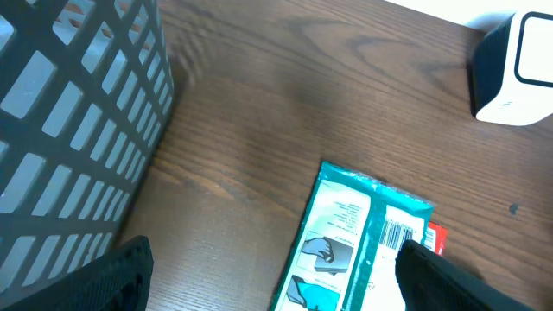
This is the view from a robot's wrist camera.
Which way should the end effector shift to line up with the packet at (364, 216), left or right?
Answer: right
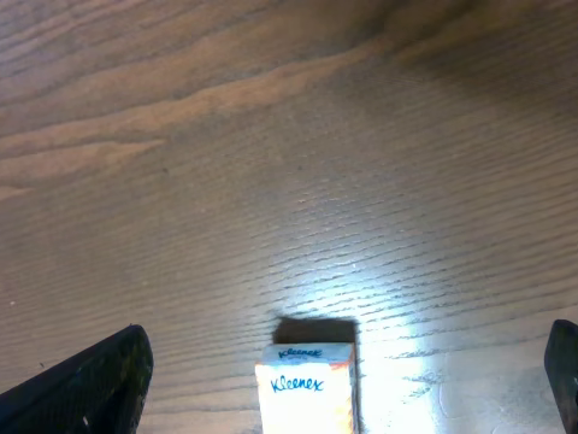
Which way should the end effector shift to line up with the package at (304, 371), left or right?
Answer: left
